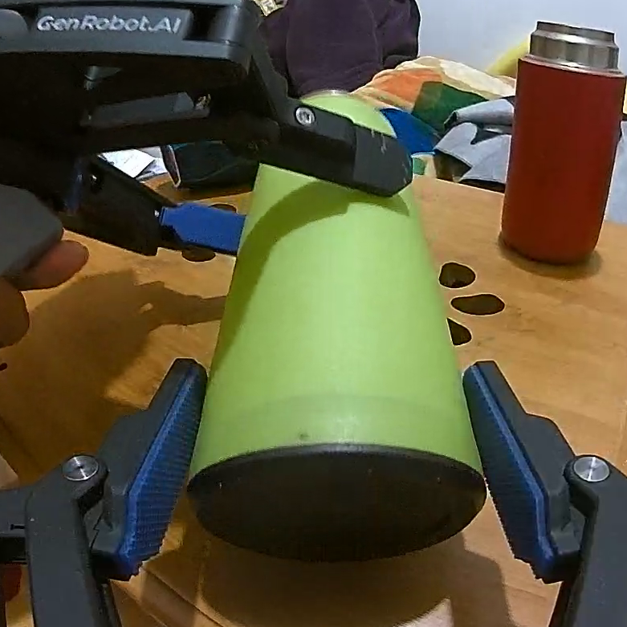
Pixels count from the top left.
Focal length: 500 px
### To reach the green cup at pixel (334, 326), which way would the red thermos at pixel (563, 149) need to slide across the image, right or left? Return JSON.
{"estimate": "left"}

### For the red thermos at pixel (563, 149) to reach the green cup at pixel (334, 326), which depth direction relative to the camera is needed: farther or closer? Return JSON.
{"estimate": "closer"}

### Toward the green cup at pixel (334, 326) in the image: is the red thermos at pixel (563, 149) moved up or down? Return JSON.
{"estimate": "down"}

